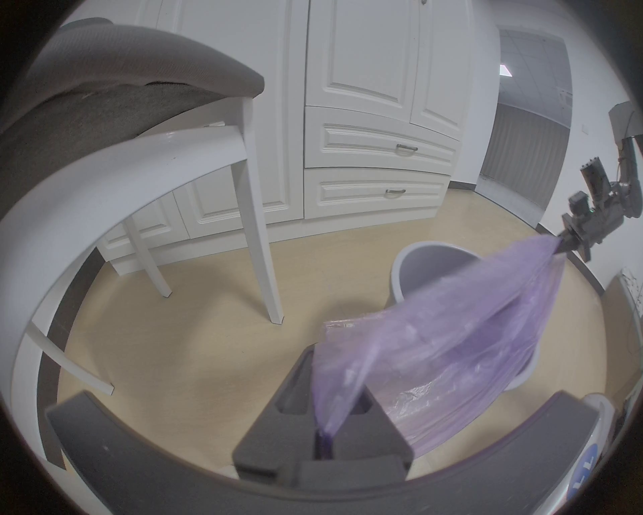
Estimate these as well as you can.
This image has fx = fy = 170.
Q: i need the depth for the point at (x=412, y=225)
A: Estimated at 807 mm.
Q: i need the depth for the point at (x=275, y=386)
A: Estimated at 281 mm.
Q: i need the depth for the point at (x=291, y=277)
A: Estimated at 512 mm.
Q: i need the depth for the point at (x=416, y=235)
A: Estimated at 726 mm.
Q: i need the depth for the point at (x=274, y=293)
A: Estimated at 323 mm.
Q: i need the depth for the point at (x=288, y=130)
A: Estimated at 413 mm.
